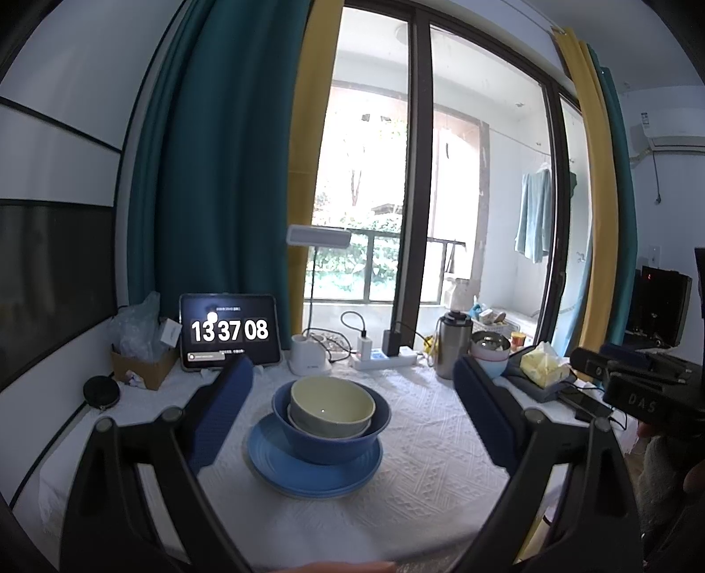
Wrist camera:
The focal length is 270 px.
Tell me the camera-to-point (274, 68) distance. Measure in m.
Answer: About 0.491 metres.
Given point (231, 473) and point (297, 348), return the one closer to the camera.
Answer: Point (231, 473) is nearer.
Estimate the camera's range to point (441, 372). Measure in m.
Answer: Looks like 0.655 metres.
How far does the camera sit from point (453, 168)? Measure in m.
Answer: Looks like 2.271 metres.
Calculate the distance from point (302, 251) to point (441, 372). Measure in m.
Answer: 0.471 metres or so.
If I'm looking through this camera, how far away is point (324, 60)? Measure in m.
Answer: About 0.537 metres from the camera.
